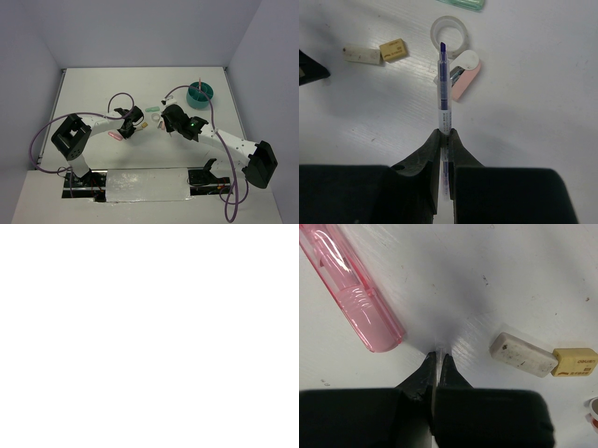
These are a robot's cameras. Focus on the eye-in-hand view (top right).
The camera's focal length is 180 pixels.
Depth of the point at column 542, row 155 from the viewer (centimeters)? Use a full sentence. Looking through the camera, the point at column 542, row 155 is about 26.7 cm away.
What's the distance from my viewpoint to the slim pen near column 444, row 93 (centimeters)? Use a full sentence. The estimated depth of the slim pen near column 444, row 93 from the camera is 12.8 cm.
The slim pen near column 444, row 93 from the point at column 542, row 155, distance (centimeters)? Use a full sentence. The straight-line distance between the slim pen near column 444, row 93 and the point at column 542, row 155 is 21.0 cm.
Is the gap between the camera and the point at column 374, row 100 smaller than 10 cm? no
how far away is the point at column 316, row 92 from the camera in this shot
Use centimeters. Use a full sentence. The camera sees the point at column 316, row 92 at a depth of 26.9 cm.
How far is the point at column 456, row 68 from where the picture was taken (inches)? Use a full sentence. The point at column 456, row 68 has a depth from the camera of 9.4 in.
